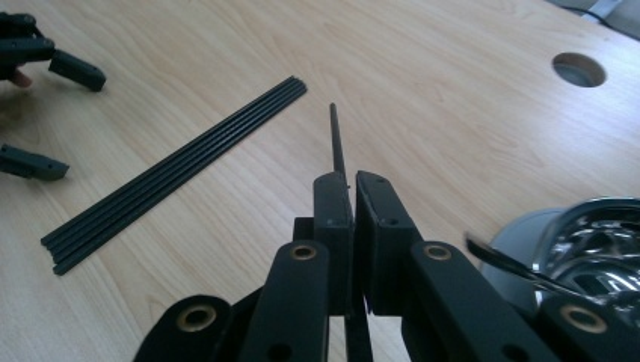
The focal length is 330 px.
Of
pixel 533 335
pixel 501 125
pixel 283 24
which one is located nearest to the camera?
pixel 533 335

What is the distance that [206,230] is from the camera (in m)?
0.238

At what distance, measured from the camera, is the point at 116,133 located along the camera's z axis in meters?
0.282

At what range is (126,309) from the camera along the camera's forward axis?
0.211m

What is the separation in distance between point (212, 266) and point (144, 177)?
3.67 inches

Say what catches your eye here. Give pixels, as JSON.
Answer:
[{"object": "thin black rod", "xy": [337, 142]}]

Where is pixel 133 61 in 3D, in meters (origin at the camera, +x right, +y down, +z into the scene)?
(-0.186, -0.120, 0.326)

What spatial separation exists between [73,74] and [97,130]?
0.056 metres

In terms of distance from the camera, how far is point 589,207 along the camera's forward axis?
0.194 metres

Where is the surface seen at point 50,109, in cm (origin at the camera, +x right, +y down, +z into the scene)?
(-24.4, -6.5, 29.5)

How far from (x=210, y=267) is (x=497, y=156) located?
241 mm

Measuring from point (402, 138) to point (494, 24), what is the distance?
19.8 cm

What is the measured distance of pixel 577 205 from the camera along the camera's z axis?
7.63 inches

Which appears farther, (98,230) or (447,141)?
(447,141)

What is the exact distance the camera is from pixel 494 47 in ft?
1.113

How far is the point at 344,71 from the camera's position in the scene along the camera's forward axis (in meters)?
0.319

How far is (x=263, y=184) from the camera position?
0.257m

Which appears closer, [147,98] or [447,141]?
[447,141]
